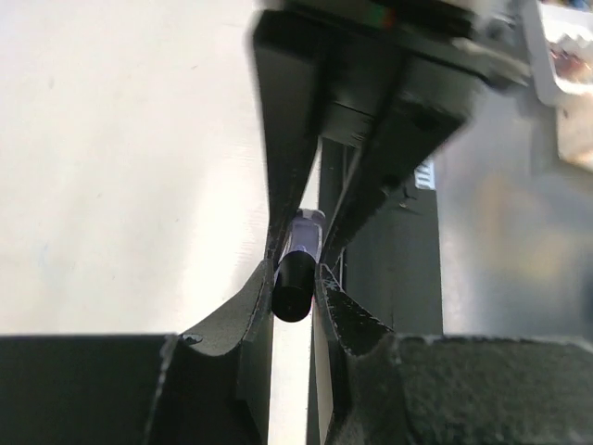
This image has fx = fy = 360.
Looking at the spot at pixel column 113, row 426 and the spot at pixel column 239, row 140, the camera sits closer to the spot at pixel column 113, row 426.
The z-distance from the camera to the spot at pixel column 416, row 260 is 46.8cm.
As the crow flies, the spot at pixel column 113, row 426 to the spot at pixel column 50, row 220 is 45.0cm.
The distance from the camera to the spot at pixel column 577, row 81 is 59.7cm.
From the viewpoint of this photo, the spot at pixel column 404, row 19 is 9.9cm away.
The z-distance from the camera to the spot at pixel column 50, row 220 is 39.7cm.
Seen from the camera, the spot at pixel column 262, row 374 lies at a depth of 8.2cm.
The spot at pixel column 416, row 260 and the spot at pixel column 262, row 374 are 41.8cm apart.
